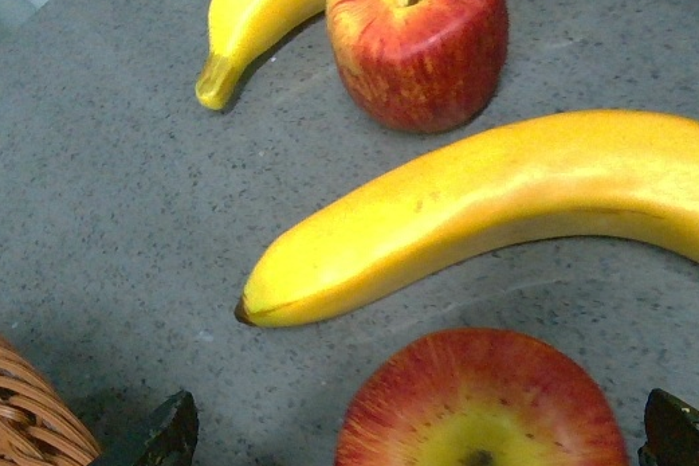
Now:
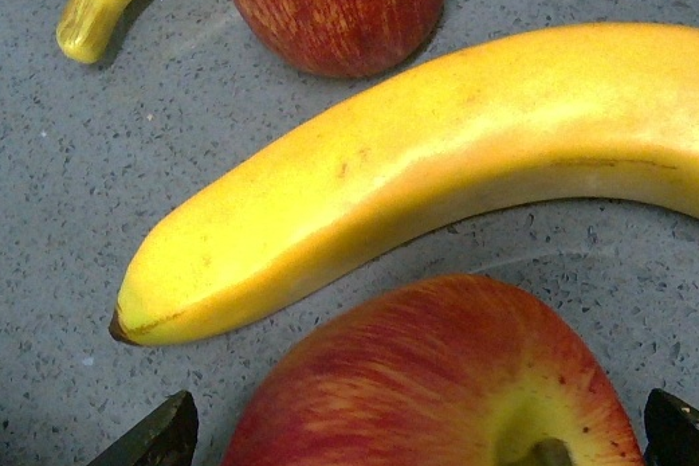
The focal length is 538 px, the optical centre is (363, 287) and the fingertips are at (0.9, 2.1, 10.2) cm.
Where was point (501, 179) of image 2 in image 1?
[534, 219]
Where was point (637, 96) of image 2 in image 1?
[636, 165]
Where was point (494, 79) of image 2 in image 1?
[532, 148]
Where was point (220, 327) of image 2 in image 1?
[317, 316]
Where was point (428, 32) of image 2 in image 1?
[485, 101]
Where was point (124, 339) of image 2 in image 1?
[245, 320]
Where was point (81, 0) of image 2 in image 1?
[216, 63]
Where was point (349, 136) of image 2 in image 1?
[424, 182]
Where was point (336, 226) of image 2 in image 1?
[410, 247]
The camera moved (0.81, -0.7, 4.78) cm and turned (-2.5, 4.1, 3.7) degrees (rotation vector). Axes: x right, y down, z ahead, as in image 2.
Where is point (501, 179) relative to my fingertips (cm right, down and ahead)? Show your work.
Same point in image 1: (534, 219)
Lens distortion: small, but the parallax is too slight for a reliable depth
Estimated depth ~ 12.4 cm
Right of the camera = (x - centre x) * depth / focal length = (501 - 363) * 12.4 / 538 = 3.2 cm
Down from the camera = (y - centre y) * depth / focal length = (179 - 287) * 12.4 / 538 = -2.5 cm
Offset = (right, down, depth) - fingertips = (3.2, -2.5, 12.4) - (0.9, 2.1, 10.2) = (2.3, -4.6, 2.2) cm
Would closing now pinch that exact spot? no
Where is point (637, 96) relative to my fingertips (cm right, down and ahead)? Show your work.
Same point in image 1: (636, 165)
Lens distortion: small
With the camera's turn undone = (636, 165) rotated by (2.5, -4.1, -3.7) degrees = (583, 129)
Shift in x = 583 - 637 = -54 px
Pixels from centre = 583 - 363 = 220 px
Depth = (focal length * move right - pixels from centre * move ahead) / shift = (538 * 0.81 - 220 * 4.78) / (-54) = (435.78 - 1051.6) / (-54) = -615.82 / (-54) = 11.4 cm
Right of the camera = (x - centre x) * depth / focal length = (637 - 363) * 11.4 / 538 = 5.8 cm
Down from the camera = (y - centre y) * depth / focal length = (96 - 287) * 11.4 / 538 = -4.0 cm
Offset = (right, down, depth) - fingertips = (5.8, -4.0, 11.4) - (0.9, 2.1, 10.2) = (4.9, -6.1, 1.2) cm
Would closing now pinch that exact spot? no
